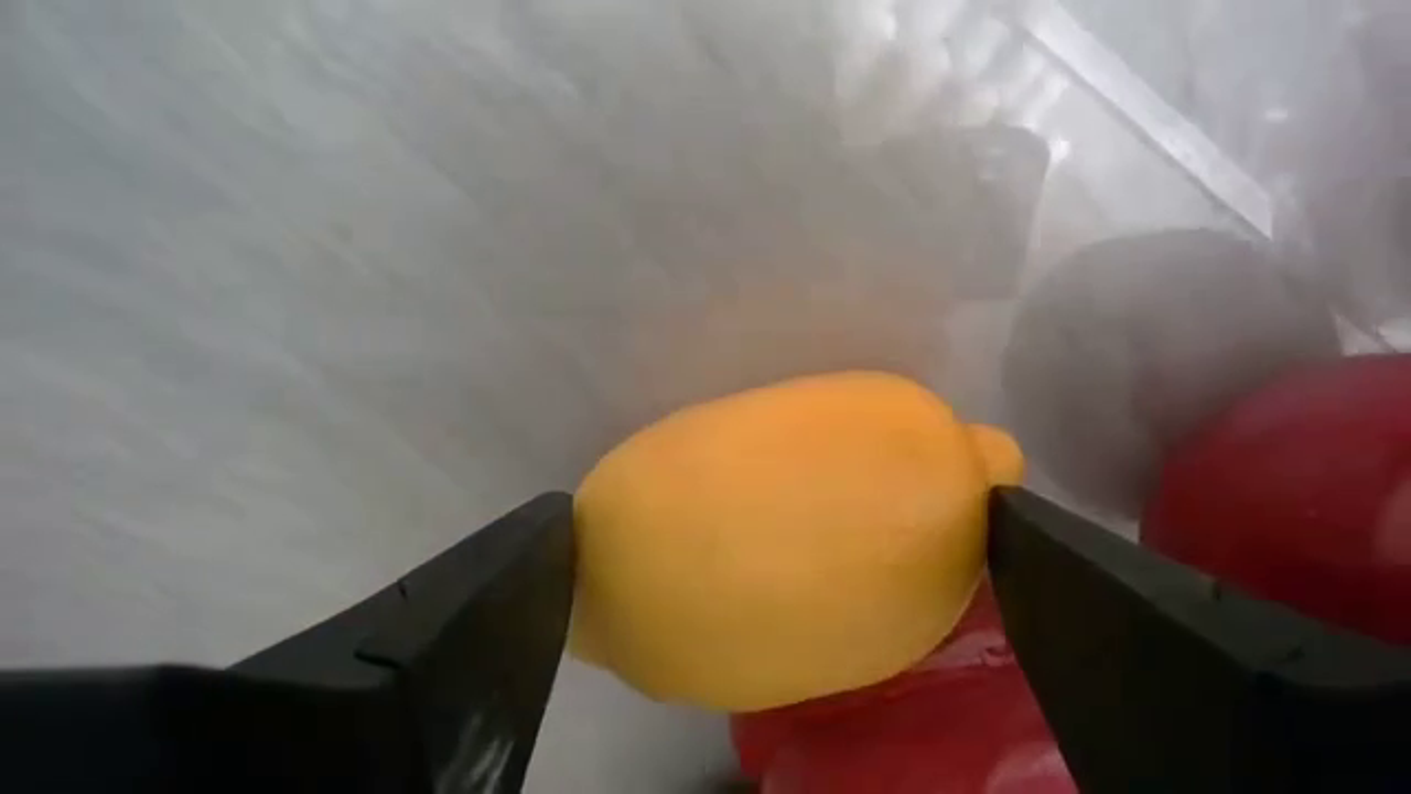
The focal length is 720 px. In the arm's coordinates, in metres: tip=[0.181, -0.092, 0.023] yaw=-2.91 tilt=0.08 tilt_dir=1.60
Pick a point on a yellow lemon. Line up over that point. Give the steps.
Yellow lemon: pixel (777, 537)
Going straight down, the gripper lands at: (785, 527)
Offset right in the image ≈ -0.002 m
Offset up in the image ≈ 0.006 m
Image right, in the arm's axes = (cos(yaw), sin(yaw)) = (cos(-2.91), sin(-2.91)) = (-0.973, -0.230)
Image up, in the arm's axes = (-sin(yaw), cos(yaw)) = (0.230, -0.973)
Move = offset right · image right + offset up · image up = -0.002 · (-0.973, -0.230) + 0.006 · (0.230, -0.973) = (0.003, -0.005) m
Goal = tip + move = (0.181, -0.092) + (0.003, -0.005) = (0.184, -0.097) m
Length of the move = √(0.003² + (-0.005)²) = 0.006 m
Lined up before moving (within 0.02 m)? 0.006 < 0.02, so yes
